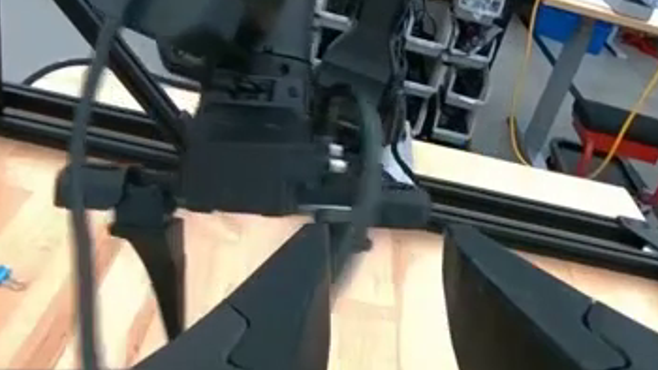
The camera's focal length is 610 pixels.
Input: Compute the depth of the point at (164, 271) in camera coordinates.
A. 11.9 in B. 45.1 in C. 23.1 in D. 87.9 in
Output: A
Input: Camera-to-point at (288, 177) range?
A. 9.5 in B. 19.1 in
Output: A
Input: Who is nearer to the camera, the point at (0, 79) or the point at (96, 169)?
A. the point at (96, 169) B. the point at (0, 79)
Output: A
Input: depth of the point at (433, 130)
A. 129.8 in B. 63.7 in C. 91.0 in
Output: C
Input: Which is nearest the camera out of the point at (636, 262) and the point at (100, 310)?
A. the point at (636, 262) B. the point at (100, 310)
Output: B
Input: Can you estimate how far the point at (96, 169) is from the point at (164, 271)?
A. 1.1 in B. 0.5 in C. 2.3 in D. 0.2 in
Output: C
